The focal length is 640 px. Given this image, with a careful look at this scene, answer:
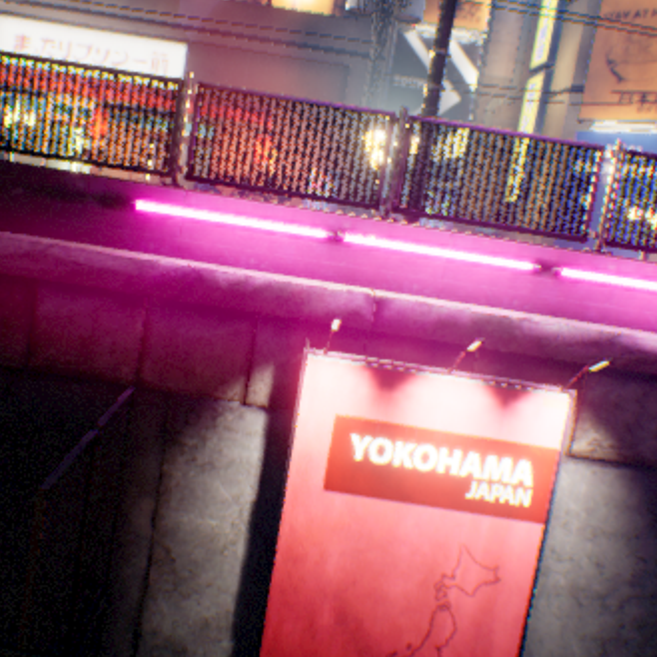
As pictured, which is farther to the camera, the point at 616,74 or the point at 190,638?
the point at 616,74

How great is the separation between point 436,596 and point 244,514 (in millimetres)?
2192

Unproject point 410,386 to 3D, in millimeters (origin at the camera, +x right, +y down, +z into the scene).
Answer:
(792, 545, 6480)

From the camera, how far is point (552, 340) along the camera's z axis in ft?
22.8

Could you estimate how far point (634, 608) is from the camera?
785cm

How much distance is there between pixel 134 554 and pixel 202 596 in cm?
92

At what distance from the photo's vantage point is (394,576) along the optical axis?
6.88 metres

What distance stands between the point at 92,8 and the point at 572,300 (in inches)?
697

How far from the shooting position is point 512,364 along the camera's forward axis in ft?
23.4

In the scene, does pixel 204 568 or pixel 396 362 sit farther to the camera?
pixel 204 568

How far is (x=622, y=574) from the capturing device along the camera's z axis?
7.75 metres

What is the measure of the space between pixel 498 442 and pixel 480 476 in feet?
1.28

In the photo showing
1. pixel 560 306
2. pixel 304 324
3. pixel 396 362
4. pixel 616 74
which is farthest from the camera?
pixel 616 74

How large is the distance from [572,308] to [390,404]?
2.53m

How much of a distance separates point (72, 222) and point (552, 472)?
574cm

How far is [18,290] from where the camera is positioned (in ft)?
22.0

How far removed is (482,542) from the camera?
22.5ft

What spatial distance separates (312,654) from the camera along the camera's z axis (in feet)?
23.0

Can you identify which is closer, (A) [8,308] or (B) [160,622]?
(A) [8,308]

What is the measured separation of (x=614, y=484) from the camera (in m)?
7.51

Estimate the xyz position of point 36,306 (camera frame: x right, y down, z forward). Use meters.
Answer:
(-3.17, -0.25, 6.77)

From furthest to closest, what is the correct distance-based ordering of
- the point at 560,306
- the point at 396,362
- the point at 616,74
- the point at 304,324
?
the point at 616,74 → the point at 560,306 → the point at 304,324 → the point at 396,362

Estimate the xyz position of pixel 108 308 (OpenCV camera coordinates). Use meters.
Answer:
(-2.39, -0.23, 6.81)
